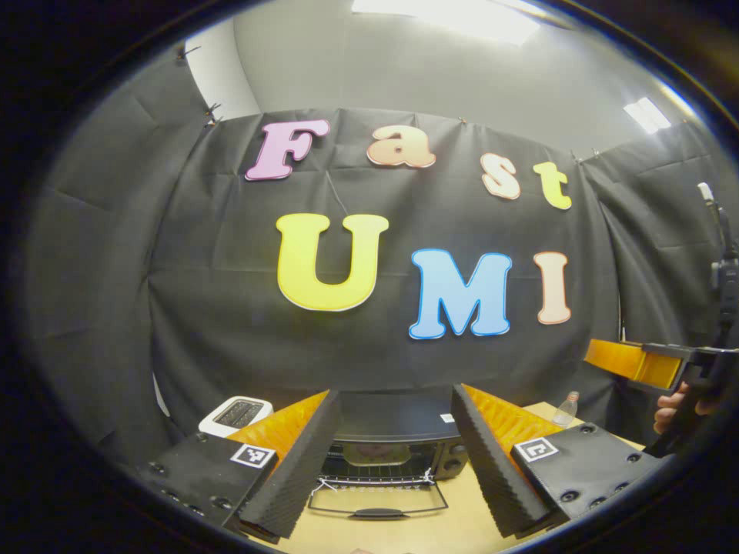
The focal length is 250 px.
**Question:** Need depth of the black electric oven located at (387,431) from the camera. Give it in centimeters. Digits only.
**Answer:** 39.4

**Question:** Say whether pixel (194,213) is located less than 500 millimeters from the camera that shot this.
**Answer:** no

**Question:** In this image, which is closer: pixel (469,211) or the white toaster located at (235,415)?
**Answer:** white toaster located at (235,415)

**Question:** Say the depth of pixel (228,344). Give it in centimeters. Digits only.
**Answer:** 68.4

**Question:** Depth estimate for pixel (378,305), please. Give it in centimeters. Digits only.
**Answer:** 73.0

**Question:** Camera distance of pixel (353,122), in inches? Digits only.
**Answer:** 32.0

